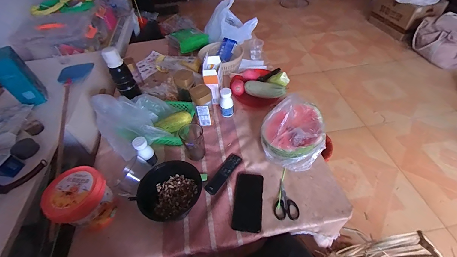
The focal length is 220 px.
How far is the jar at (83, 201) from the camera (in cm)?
57.5
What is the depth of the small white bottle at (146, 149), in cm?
68.5
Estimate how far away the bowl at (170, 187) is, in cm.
61.4
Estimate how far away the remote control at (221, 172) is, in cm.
67.5
